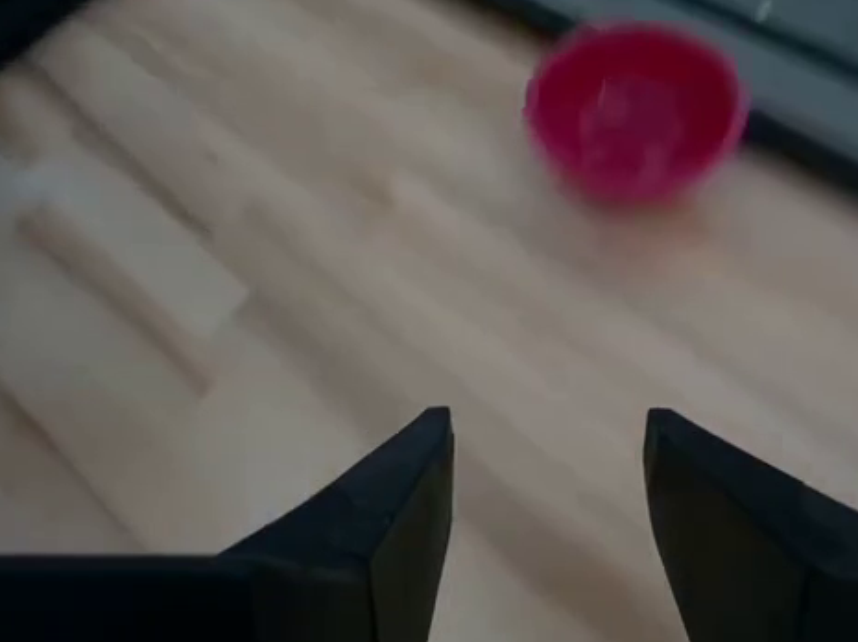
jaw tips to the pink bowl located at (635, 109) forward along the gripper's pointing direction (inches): 11
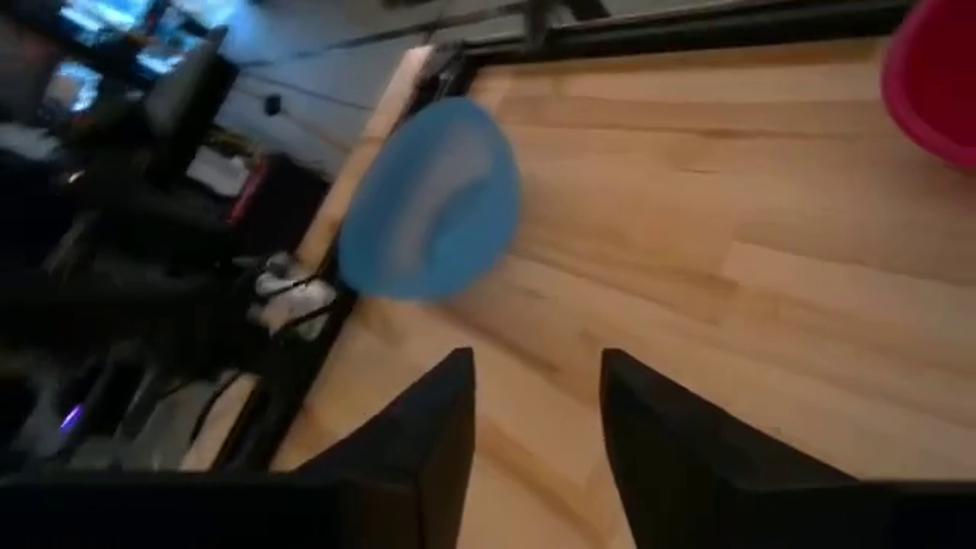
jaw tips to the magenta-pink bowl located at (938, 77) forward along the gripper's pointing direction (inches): 5
